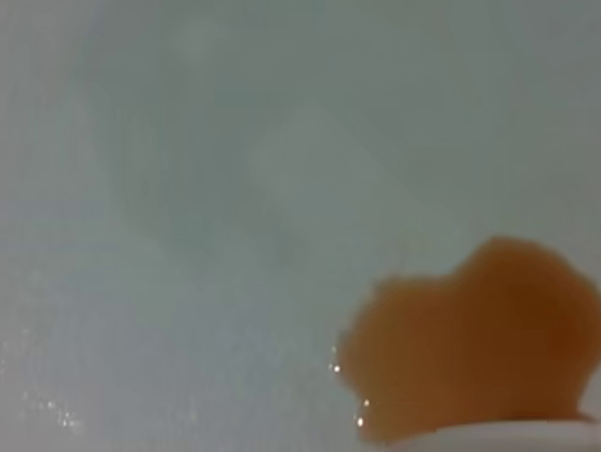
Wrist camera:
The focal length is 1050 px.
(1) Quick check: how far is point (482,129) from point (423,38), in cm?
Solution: 2 centimetres.
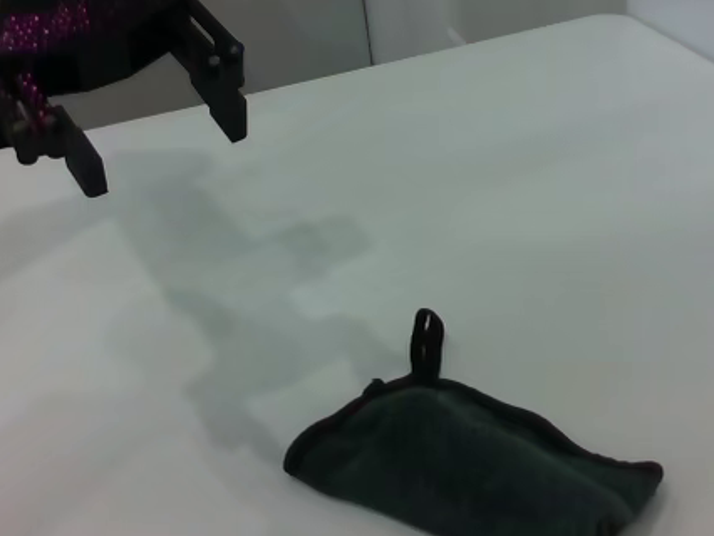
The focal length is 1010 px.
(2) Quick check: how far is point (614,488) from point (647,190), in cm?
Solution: 25 centimetres.
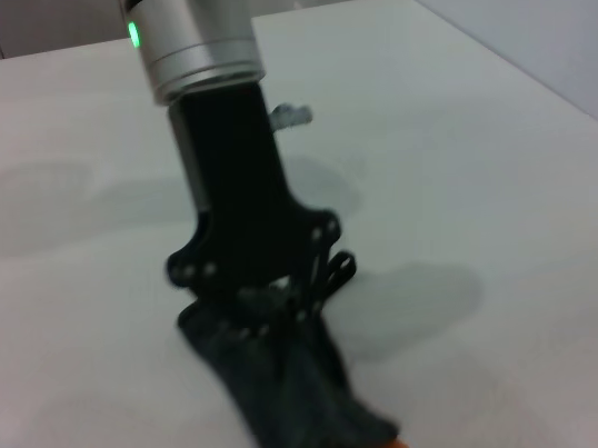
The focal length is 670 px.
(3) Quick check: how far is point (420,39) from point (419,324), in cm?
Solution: 41 centimetres.
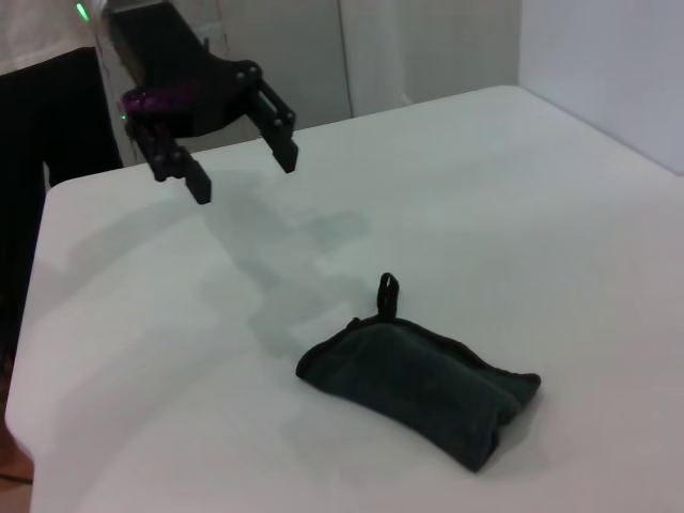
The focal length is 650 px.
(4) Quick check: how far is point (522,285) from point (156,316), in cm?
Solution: 28 centimetres.
